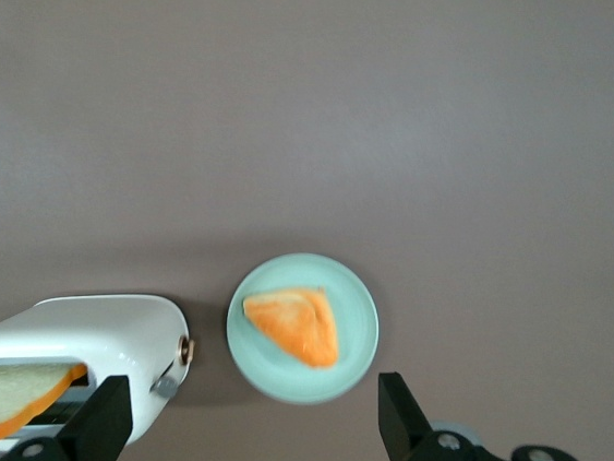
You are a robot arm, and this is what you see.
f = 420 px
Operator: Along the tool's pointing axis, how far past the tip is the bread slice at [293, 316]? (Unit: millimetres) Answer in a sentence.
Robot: To be level with the bread slice at [293, 316], the gripper must still advance 365 millimetres.
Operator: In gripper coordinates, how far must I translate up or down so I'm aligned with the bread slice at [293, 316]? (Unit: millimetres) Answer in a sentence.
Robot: The TCP, moving up or down in the gripper's own frame to center on the bread slice at [293, 316], needs to go 106 millimetres down.
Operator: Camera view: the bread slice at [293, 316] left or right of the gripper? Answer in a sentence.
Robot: The lateral correction needed for the bread slice at [293, 316] is to the right.
